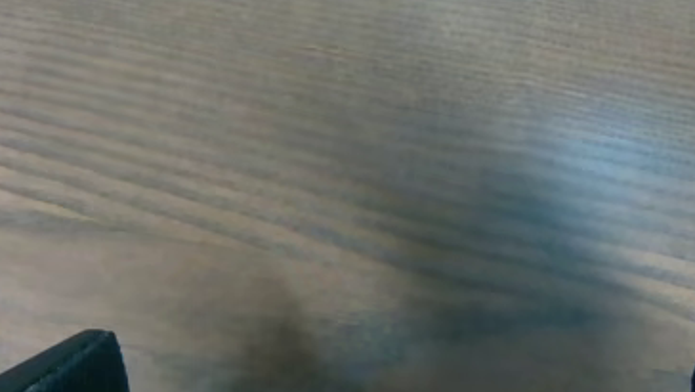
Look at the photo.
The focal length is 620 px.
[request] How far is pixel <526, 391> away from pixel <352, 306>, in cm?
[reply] 5.5 cm.
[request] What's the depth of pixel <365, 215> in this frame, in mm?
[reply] 201 mm.
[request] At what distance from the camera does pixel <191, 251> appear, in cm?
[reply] 20.0 cm.
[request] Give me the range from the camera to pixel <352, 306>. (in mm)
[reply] 189 mm.
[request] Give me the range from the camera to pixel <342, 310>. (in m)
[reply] 0.189 m.
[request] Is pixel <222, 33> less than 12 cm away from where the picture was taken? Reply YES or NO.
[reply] NO.
